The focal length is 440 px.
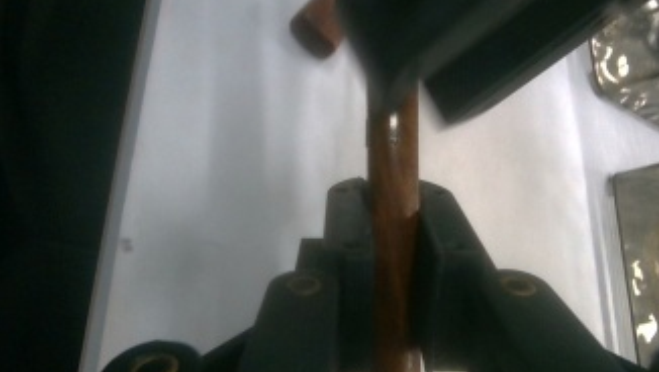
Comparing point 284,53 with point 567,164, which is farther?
point 567,164

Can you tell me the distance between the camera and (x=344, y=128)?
146 millimetres

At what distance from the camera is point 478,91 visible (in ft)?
0.31

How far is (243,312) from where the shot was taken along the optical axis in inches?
4.51

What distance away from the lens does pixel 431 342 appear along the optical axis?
2.83 inches

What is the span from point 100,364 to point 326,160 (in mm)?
80

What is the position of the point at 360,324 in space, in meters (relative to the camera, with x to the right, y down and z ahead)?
(0.005, 0.022, 0.070)

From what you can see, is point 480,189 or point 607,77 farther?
point 607,77

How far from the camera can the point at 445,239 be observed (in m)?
0.07

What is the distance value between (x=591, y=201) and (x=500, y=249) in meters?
0.09

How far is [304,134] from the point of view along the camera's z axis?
0.450ft

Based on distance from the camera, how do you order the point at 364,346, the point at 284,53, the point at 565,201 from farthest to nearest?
1. the point at 565,201
2. the point at 284,53
3. the point at 364,346

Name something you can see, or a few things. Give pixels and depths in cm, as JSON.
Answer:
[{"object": "handle", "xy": [391, 134], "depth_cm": 8.0}]

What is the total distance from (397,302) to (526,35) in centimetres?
6.0

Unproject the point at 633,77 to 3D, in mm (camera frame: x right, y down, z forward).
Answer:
(174, -62, 242)

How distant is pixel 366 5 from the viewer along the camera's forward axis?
6.5 cm

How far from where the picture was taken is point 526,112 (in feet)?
0.69

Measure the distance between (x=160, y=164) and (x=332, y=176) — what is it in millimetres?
51
